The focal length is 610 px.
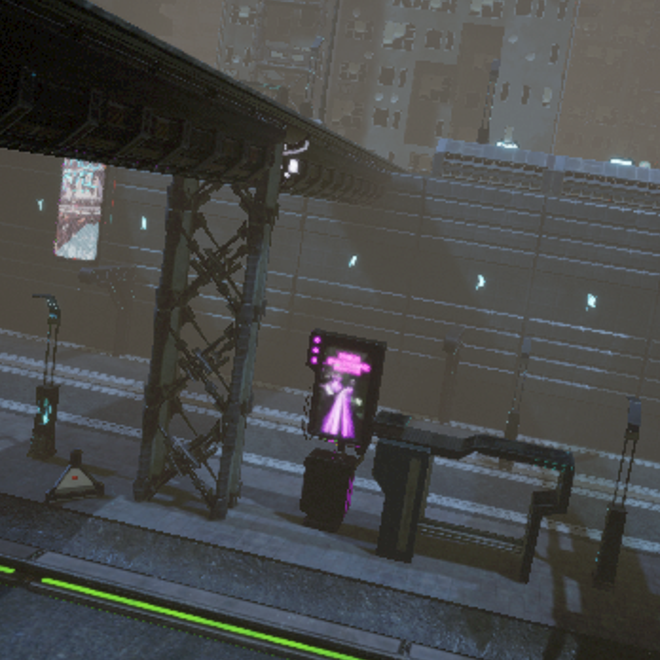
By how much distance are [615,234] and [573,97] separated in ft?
142

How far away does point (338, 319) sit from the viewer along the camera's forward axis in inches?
1261

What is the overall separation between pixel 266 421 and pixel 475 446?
12.8 metres

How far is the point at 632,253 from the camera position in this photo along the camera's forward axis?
26.7 metres

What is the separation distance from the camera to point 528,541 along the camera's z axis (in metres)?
17.4

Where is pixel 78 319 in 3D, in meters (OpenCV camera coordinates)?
(-13.47, -0.83, 36.69)

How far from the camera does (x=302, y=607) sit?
17374 millimetres

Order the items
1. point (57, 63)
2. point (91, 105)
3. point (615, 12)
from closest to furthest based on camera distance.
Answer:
point (57, 63) → point (91, 105) → point (615, 12)

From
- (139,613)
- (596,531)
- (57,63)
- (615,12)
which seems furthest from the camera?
(615,12)

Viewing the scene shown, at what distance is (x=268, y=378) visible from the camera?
111ft

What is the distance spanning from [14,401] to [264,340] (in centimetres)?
1115

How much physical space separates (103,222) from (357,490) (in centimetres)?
2109

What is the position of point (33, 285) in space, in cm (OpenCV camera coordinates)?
(-1597, -273, 3697)

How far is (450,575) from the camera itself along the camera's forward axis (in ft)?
58.6

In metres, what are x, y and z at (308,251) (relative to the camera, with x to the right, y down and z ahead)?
(-0.93, -4.21, 31.95)

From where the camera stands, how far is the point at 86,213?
117 feet

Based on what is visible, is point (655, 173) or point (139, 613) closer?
point (139, 613)

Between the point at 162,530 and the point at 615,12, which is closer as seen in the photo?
the point at 162,530

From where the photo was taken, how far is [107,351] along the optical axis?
36063mm

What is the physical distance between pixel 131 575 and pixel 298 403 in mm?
14265

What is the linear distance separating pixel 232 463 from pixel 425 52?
33.9m

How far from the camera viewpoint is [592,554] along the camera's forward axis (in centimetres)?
1947

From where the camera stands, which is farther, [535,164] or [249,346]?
[535,164]
